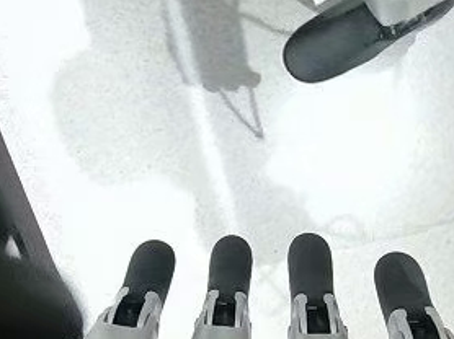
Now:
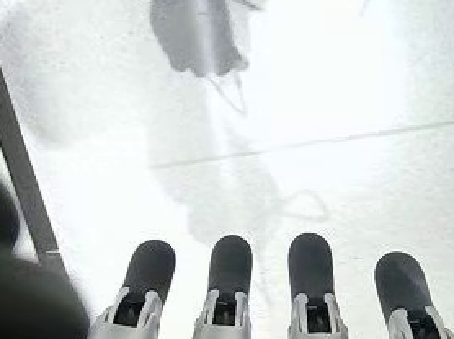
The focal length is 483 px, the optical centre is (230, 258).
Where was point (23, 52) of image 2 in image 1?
[53, 190]
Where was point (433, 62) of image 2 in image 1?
[436, 166]
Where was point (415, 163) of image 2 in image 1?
[431, 258]
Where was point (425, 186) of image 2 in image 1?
[444, 278]
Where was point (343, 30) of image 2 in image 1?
[346, 144]
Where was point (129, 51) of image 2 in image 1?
[148, 180]
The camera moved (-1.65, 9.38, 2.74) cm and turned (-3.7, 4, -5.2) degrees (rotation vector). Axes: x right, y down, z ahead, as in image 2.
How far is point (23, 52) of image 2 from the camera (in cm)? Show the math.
Same point in image 1: (53, 190)
Lens distortion: small
Without the rotation = (53, 190) rotated by (3.7, -4, 5.2) degrees = (20, 137)
Disparity in y = 137 − 52 = 85 px
Pixels from centre = 137 − 258 = -121 px
Depth = (focal length × move down − pixels from centre × move ahead) ÷ disparity = (483 × 9.38 − (-121) × 2.74) ÷ 85 = (4530.54 − (-331.54)) ÷ 85 = 4862.08 ÷ 85 = 57.2 cm
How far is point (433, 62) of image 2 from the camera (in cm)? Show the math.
Same point in image 1: (436, 166)
Lens distortion: small
Without the rotation = (436, 166) rotated by (3.7, -4, 5.2) degrees = (408, 154)
Disparity in y = 154 − 62 = 92 px
Pixels from centre = 154 − 258 = -104 px
Depth = (focal length × move down − pixels from centre × move ahead) ÷ disparity = (483 × 9.38 − (-104) × 2.74) ÷ 92 = (4530.54 − (-284.96)) ÷ 92 = 4815.5 ÷ 92 = 52.3 cm
